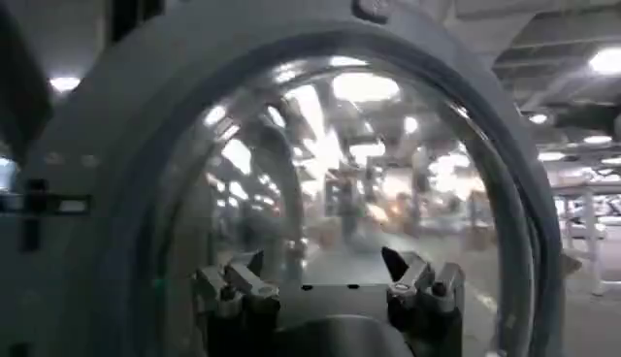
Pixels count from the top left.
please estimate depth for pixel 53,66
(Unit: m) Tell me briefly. In this image, the depth of pixel 53,66 is roughly 0.244 m.
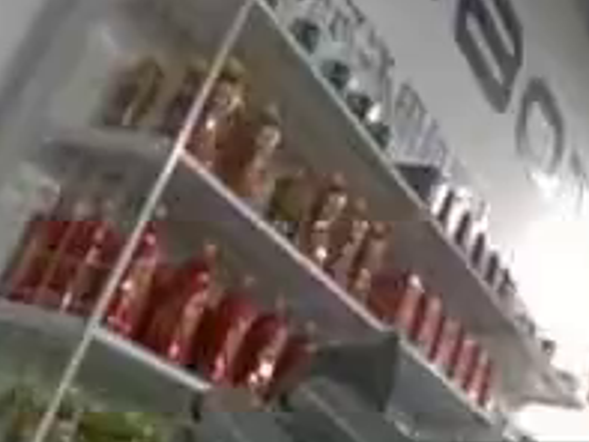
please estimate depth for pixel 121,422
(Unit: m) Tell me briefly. In this image, the depth of pixel 121,422 is roughly 1.886 m.
